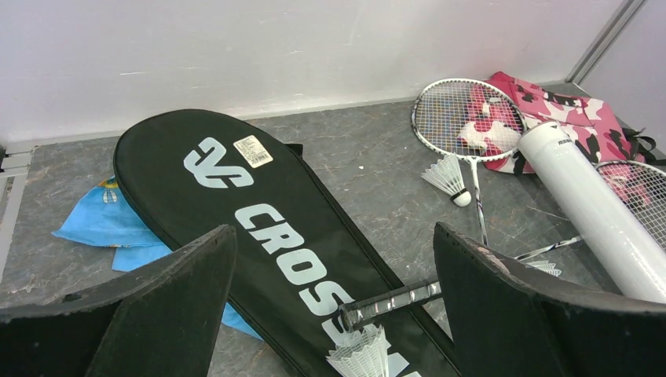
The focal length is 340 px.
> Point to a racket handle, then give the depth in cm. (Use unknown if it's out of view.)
(x=393, y=302), 36.8 centimeters
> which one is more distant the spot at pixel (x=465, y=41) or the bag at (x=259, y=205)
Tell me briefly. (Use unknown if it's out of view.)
The spot at pixel (x=465, y=41) is more distant.
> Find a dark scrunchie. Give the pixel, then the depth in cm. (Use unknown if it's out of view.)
unknown
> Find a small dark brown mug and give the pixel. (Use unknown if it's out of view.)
unknown
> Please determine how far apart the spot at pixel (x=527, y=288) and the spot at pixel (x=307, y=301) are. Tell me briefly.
They're about 32.5 centimeters apart.
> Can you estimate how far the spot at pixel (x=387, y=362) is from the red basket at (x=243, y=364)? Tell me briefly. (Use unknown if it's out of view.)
unknown
